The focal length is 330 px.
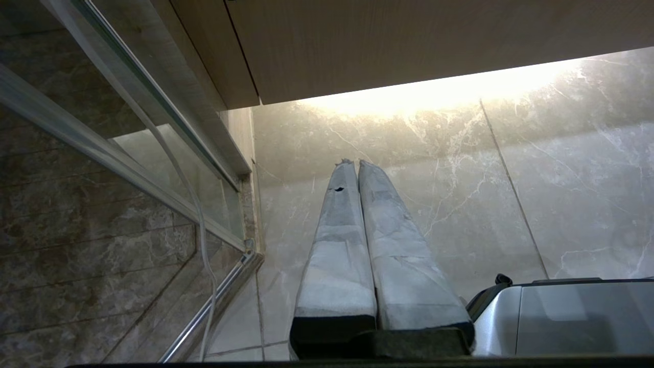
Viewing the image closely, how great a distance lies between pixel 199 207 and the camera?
39.5cm

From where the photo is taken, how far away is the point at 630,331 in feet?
1.261

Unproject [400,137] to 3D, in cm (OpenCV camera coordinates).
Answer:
(16.5, -11.6, 71.7)

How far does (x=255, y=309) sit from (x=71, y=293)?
342 mm

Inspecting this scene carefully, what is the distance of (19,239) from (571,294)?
946 millimetres

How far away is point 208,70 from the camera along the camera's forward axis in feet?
1.489

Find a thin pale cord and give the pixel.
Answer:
[201, 223]

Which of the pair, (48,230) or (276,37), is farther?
(48,230)

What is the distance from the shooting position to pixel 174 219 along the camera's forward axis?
2.141 feet

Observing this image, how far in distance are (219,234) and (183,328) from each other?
228mm

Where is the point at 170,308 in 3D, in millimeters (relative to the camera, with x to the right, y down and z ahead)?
(-282, 214, 588)

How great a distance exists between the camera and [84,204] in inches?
25.95

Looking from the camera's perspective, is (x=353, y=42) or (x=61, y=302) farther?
(x=61, y=302)

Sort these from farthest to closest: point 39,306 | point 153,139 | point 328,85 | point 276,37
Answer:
point 39,306, point 328,85, point 276,37, point 153,139

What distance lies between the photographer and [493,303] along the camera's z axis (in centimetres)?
39.1

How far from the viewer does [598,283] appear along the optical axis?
0.412 meters

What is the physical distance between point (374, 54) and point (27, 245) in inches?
29.13

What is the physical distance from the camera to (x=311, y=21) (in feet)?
1.337
